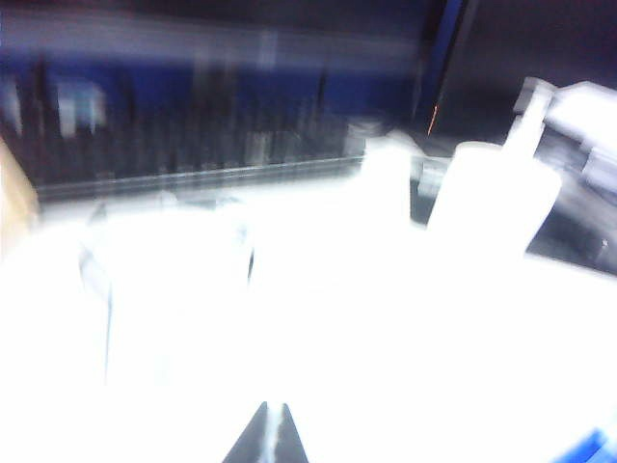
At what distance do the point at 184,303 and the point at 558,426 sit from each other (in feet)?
0.83

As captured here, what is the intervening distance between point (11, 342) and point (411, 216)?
389 mm

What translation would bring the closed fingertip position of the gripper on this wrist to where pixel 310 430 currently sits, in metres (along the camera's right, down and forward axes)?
(0.006, 0.075, 0.155)

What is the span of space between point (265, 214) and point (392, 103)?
0.45 meters

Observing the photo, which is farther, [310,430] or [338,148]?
[338,148]

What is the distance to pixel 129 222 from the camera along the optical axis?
233 mm

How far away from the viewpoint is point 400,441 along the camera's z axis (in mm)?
257

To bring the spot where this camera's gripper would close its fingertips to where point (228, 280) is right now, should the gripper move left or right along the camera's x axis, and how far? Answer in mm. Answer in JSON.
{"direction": "left", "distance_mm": 44}

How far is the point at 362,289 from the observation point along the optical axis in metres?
0.37

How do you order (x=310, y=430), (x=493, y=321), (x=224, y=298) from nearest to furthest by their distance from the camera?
(x=310, y=430) < (x=224, y=298) < (x=493, y=321)

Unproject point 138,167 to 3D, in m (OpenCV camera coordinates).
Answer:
(-0.163, -0.060, 0.403)

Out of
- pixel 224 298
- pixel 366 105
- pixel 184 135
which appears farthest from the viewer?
pixel 366 105

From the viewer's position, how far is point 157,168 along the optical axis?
0.41 meters

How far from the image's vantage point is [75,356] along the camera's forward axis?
0.852 feet

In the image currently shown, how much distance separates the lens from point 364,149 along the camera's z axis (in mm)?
545

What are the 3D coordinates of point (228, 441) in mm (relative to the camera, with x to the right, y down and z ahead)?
(-47, 112, 236)

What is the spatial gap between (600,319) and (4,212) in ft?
1.67

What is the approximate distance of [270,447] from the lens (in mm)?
83

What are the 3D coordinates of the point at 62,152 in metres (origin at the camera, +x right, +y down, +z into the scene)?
(-0.224, -0.070, 0.387)

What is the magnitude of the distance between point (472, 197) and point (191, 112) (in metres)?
0.33

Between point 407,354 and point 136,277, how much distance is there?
192mm

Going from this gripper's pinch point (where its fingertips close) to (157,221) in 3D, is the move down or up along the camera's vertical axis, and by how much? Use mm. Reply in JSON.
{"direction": "up", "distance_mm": 44}

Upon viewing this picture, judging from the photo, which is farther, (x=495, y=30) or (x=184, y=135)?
(x=495, y=30)

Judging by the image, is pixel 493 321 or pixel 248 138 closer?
pixel 493 321

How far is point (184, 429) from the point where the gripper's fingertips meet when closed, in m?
0.17

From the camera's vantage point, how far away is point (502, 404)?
0.974ft

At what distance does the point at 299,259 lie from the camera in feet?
1.27
